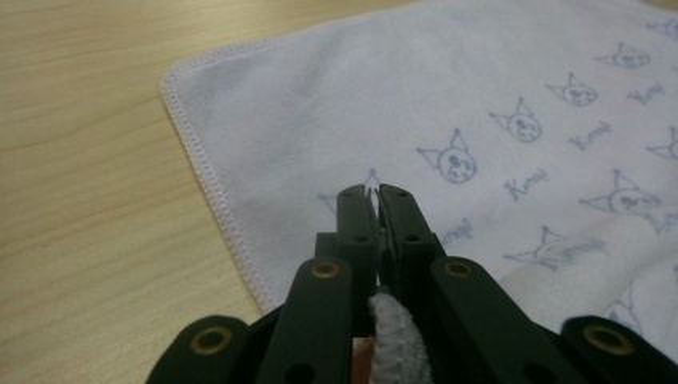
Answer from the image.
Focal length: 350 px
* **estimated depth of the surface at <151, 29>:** 16.2cm.
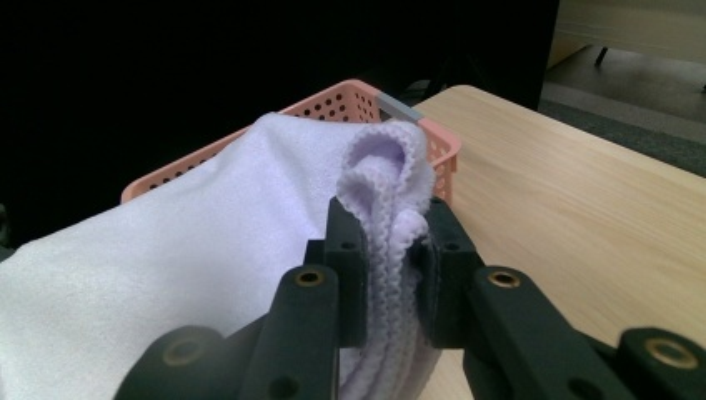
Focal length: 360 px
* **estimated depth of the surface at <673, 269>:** 26.8cm.
